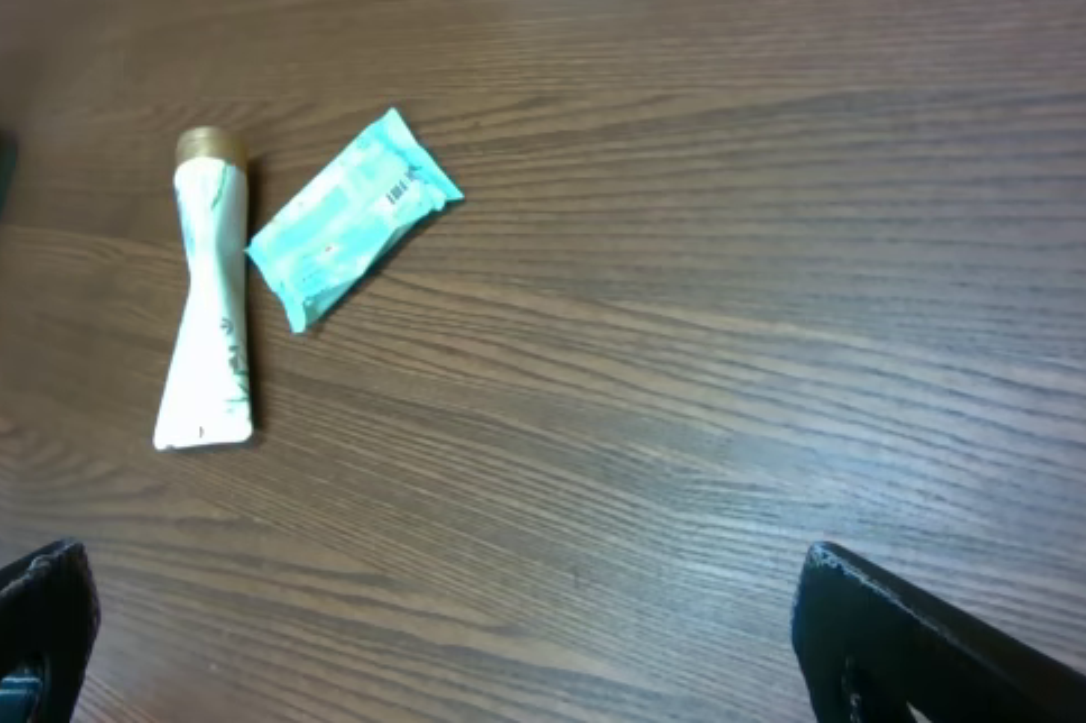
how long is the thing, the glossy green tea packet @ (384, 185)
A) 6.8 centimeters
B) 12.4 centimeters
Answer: B
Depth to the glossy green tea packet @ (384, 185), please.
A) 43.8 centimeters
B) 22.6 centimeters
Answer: A
